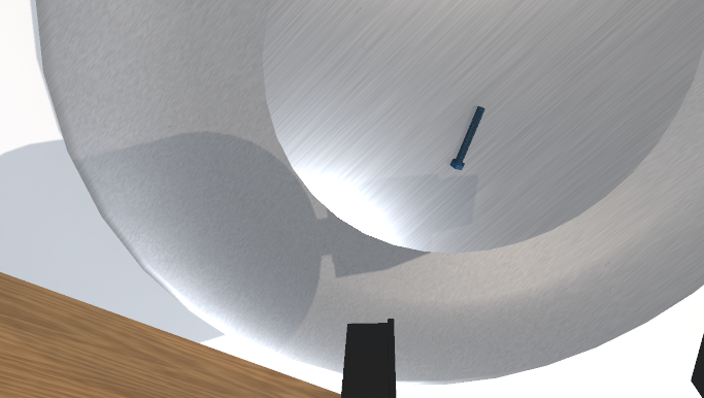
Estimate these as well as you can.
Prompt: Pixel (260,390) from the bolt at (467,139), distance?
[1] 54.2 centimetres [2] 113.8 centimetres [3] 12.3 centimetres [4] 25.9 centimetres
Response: [2] 113.8 centimetres

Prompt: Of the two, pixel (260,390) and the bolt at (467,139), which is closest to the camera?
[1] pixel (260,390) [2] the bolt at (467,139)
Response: [2] the bolt at (467,139)

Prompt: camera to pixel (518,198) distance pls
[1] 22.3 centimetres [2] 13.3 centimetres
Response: [1] 22.3 centimetres

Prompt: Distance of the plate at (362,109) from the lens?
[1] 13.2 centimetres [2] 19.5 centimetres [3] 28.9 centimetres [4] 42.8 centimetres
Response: [2] 19.5 centimetres

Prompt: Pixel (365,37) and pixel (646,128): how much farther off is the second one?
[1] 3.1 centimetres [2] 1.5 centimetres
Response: [1] 3.1 centimetres

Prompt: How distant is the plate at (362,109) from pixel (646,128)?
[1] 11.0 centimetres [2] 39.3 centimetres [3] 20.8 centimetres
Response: [1] 11.0 centimetres

